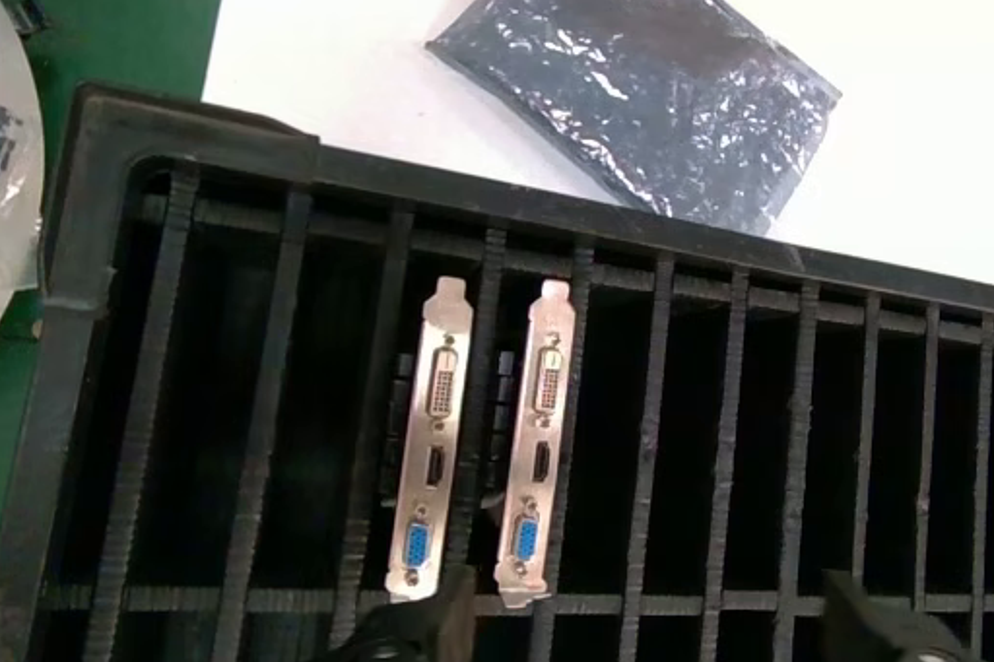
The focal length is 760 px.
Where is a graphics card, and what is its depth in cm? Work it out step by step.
Location: (530, 447)
Opposite edges: (520, 607), (552, 281)
Apparent size = √((552 − 520)² + (607 − 281)²) = 328 px
Real size ≈ 13.0 cm
Distance = focal length × real size / apparent size = 760 × 13.0 / 328 = 30.1 cm
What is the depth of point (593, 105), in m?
0.46
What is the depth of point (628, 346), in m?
0.37
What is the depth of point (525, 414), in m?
0.30
